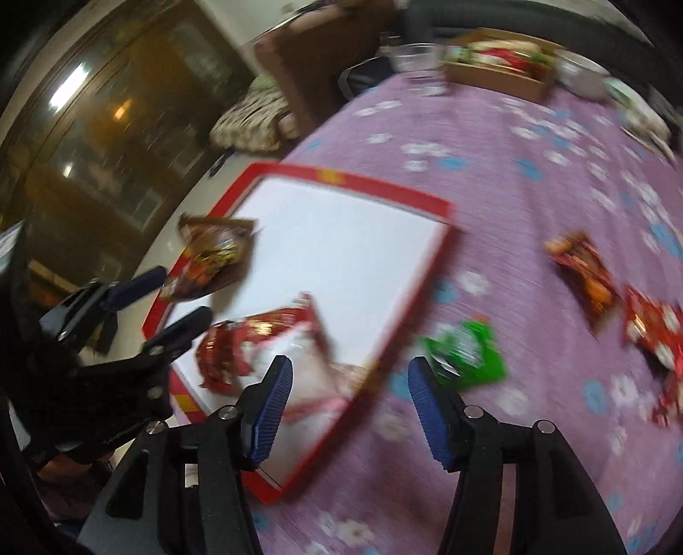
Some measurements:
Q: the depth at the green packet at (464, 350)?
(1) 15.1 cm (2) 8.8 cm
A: 1
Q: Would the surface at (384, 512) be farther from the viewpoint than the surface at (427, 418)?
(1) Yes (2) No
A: 1
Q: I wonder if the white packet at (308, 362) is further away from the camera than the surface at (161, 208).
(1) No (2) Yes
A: 1
